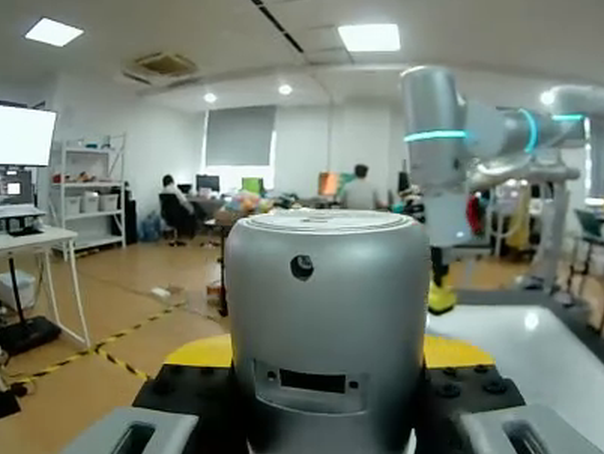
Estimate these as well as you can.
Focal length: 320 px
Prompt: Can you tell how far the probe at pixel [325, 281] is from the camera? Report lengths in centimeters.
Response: 6.5 cm

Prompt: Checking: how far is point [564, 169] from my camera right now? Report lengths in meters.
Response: 1.497 m

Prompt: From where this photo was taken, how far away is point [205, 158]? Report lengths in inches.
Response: 217.3 in

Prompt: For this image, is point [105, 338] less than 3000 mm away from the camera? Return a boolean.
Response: true

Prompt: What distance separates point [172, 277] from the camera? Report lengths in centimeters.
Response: 325.7 cm

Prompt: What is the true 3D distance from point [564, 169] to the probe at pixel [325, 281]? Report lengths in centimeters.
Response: 221.5 cm

